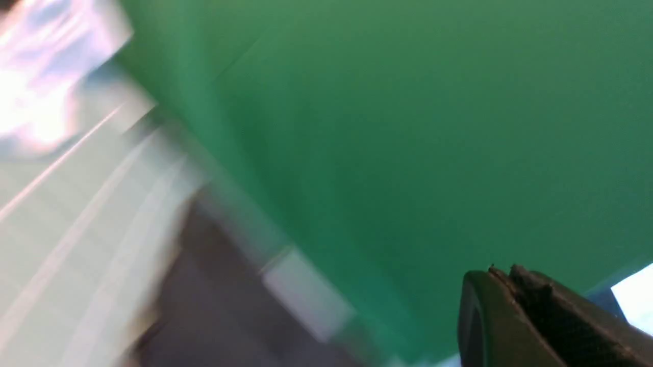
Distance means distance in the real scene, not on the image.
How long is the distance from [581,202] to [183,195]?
0.507 m

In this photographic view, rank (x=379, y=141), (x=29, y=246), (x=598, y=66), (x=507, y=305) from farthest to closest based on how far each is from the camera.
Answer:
1. (x=379, y=141)
2. (x=598, y=66)
3. (x=29, y=246)
4. (x=507, y=305)

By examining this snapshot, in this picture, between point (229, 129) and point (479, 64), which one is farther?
point (229, 129)

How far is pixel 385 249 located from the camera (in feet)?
2.265

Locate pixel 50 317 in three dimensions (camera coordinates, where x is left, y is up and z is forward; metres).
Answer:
(0.194, -0.090, 0.323)

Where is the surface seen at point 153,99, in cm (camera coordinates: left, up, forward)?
(23.5, 12.2, 62.3)

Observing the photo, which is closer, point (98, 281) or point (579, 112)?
point (98, 281)

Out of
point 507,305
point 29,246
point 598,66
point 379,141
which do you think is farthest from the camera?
point 379,141

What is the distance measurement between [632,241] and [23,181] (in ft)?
2.223

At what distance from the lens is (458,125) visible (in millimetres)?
579

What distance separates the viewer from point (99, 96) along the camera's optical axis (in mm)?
546

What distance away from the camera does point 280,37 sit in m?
0.583

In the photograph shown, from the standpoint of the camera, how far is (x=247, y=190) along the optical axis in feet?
2.214

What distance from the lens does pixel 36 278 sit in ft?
1.089

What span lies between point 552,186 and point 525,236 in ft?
0.258

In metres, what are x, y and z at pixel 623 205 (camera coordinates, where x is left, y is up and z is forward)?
(-0.369, -0.021, 0.578)

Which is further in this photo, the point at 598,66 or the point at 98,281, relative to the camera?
the point at 598,66

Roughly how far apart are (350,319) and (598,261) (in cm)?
37.2

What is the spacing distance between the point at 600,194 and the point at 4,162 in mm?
631

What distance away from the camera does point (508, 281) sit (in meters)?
0.105

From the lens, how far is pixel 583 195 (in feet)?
1.899

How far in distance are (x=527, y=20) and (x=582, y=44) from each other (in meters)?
0.066

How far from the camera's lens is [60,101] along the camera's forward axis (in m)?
0.461
